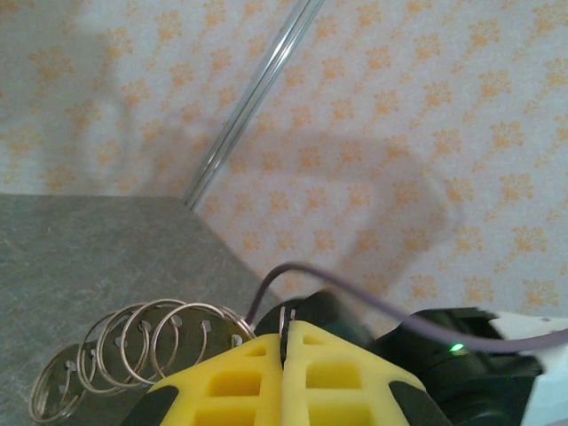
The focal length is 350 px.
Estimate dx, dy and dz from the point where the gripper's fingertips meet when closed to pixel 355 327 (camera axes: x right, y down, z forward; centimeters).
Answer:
(4.7, 3.8, 13.0)

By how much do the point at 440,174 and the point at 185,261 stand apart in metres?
0.519

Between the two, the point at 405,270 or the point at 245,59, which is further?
the point at 245,59

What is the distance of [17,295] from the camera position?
41.7 centimetres

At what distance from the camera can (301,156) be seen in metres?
0.790

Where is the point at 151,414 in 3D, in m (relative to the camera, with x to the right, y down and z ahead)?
(-0.021, 0.033, 0.056)

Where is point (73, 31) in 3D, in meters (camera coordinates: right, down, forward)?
(-0.283, -0.250, 0.473)

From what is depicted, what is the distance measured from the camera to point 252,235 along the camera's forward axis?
0.854m

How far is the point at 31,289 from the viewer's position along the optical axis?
0.435m

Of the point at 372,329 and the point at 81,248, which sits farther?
the point at 372,329

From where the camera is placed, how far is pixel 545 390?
0.679 feet

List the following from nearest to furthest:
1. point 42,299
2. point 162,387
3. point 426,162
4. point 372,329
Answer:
point 162,387
point 42,299
point 426,162
point 372,329

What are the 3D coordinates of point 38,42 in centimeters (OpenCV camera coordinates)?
(-31.5, -22.4, 45.2)

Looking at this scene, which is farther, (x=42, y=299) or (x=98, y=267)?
(x=98, y=267)

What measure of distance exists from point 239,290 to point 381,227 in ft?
1.041

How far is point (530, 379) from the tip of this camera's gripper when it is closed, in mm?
195

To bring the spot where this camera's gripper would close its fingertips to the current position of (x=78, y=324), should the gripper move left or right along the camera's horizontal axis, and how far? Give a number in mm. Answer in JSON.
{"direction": "left", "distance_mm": 253}

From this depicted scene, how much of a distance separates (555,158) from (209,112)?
66.2cm

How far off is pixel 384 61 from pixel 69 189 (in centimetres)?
65.5

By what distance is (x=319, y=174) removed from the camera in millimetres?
771

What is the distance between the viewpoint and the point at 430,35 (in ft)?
2.169

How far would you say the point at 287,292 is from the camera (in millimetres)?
814

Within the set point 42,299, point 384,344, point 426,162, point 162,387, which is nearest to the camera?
point 162,387

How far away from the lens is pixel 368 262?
72.9 centimetres

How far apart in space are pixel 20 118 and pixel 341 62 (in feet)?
1.932

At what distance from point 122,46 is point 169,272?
0.379 meters

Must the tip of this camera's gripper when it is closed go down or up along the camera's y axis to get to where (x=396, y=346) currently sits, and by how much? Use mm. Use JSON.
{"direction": "down", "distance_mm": 64}
